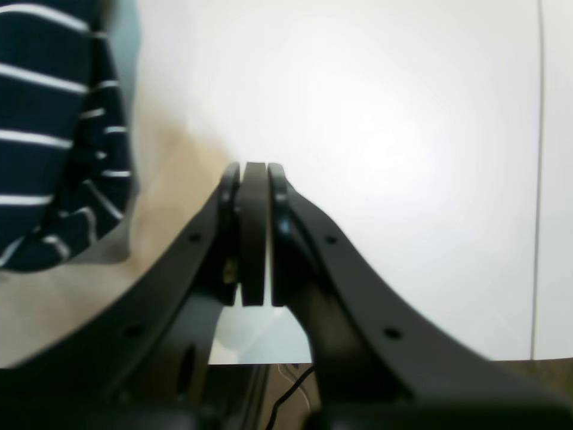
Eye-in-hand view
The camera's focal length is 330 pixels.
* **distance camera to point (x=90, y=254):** 206 mm.
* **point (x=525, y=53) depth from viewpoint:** 173 mm.
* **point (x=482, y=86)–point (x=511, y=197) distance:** 62 mm.
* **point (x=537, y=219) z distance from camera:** 192 mm.
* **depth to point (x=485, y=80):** 177 mm.
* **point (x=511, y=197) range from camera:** 190 mm.
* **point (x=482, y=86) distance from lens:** 177 mm.
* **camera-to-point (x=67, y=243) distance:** 171 mm.
